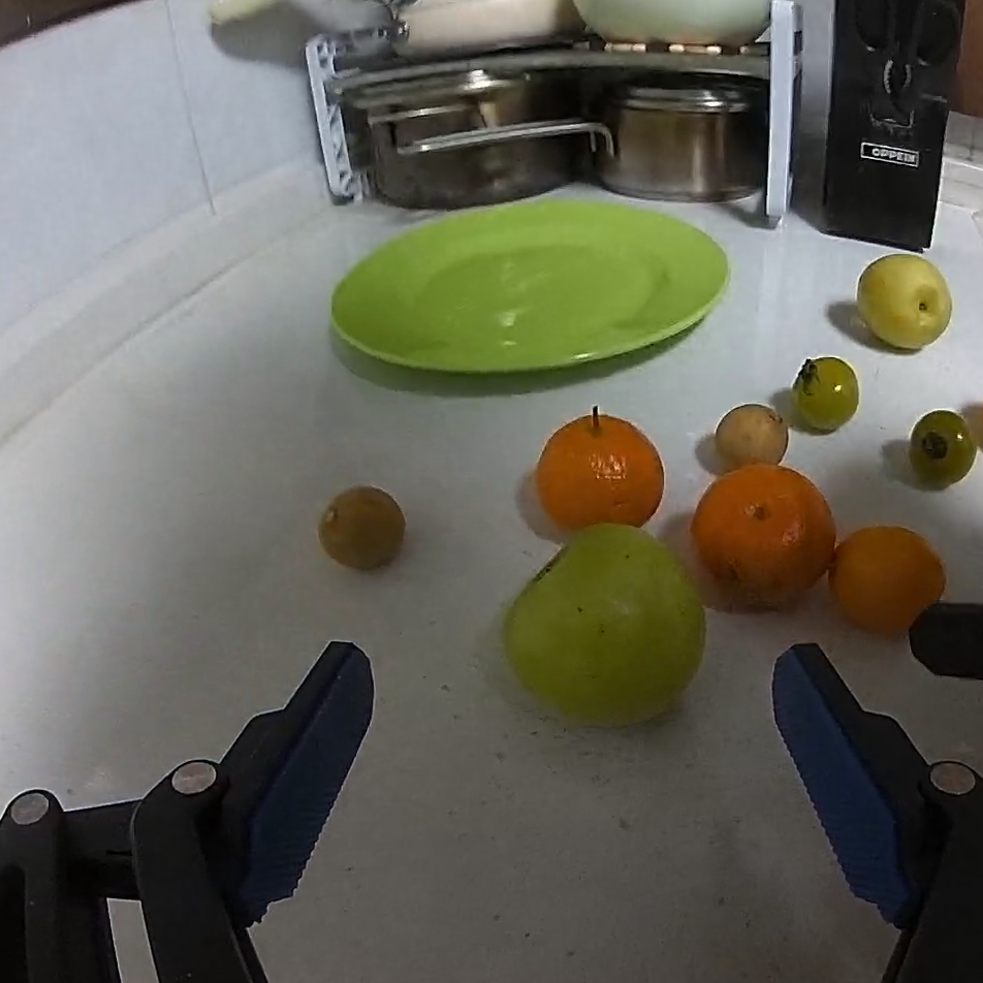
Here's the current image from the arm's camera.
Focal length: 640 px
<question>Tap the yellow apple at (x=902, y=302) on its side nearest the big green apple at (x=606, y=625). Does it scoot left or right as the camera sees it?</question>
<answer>right</answer>
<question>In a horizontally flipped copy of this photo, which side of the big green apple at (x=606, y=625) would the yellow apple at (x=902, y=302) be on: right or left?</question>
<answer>left</answer>
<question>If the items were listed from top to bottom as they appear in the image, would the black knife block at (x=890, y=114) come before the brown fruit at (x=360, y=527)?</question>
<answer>yes</answer>
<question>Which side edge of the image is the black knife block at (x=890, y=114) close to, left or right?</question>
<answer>right</answer>
